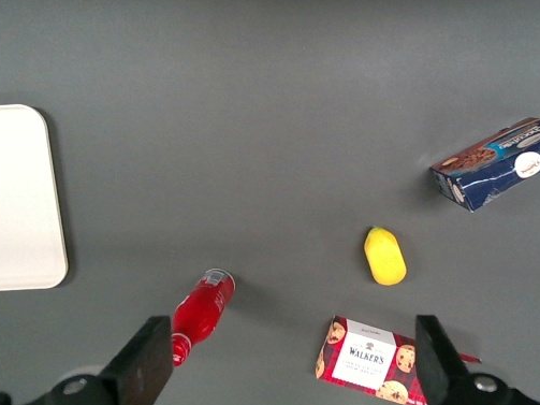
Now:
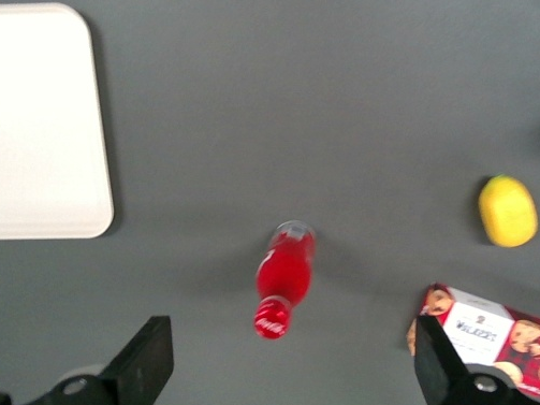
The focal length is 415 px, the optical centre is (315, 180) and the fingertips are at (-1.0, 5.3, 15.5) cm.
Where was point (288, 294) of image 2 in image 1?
[191, 332]
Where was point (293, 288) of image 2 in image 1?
[198, 327]
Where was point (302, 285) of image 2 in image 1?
[208, 324]
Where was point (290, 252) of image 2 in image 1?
[201, 297]
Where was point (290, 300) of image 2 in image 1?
[192, 337]
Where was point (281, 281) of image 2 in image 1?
[188, 321]
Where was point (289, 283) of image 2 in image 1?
[194, 322]
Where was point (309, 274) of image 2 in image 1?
[218, 314]
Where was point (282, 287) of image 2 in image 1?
[188, 326]
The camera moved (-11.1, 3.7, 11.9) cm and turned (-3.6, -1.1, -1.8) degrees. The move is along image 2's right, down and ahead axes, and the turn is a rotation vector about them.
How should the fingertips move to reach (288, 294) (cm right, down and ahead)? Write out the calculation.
Same point in image 1: (191, 332)
Lens distortion: small
Without the rotation = (191, 332) rotated by (3.6, 1.1, 1.8) degrees = (198, 299)
Parallax in x = 198 - 288 = -90 px
Pixels from centre = 198 - 315 = -117 px
Depth = (focal length * move right - pixels from centre * move ahead) / parallax = (415 * (-11.1) - (-117) * 11.9) / (-90) = (-4606.5 - (-1392.3)) / (-90) = -3214.2 / (-90) = 35.7 cm
Right of the camera = (x - centre x) * depth / focal length = (288 - 315) * 35.7 / 415 = -2.3 cm
Down from the camera = (y - centre y) * depth / focal length = (294 - 180) * 35.7 / 415 = 9.8 cm
Offset = (right, down, depth) - fingertips = (-2.3, 9.8, 35.7) - (-1.0, 5.3, 15.5) = (-1.3, 4.5, 20.2) cm
Would closing now pinch that exact spot? no
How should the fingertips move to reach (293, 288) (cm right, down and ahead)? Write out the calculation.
Same point in image 1: (198, 327)
Lens distortion: small
Without the rotation = (198, 327) rotated by (3.6, 1.1, 1.8) degrees = (205, 294)
Parallax in x = 205 - 293 = -88 px
Pixels from centre = 205 - 315 = -110 px
Depth = (focal length * move right - pixels from centre * move ahead) / parallax = (415 * (-11.1) - (-110) * 11.9) / (-88) = (-4606.5 - (-1309)) / (-88) = -3297.5 / (-88) = 37.5 cm
Right of the camera = (x - centre x) * depth / focal length = (293 - 315) * 37.5 / 415 = -2.0 cm
Down from the camera = (y - centre y) * depth / focal length = (288 - 180) * 37.5 / 415 = 9.8 cm
Offset = (right, down, depth) - fingertips = (-2.0, 9.8, 37.5) - (-1.0, 5.3, 15.5) = (-1.0, 4.5, 22.0) cm
Would closing now pinch that exact spot? no
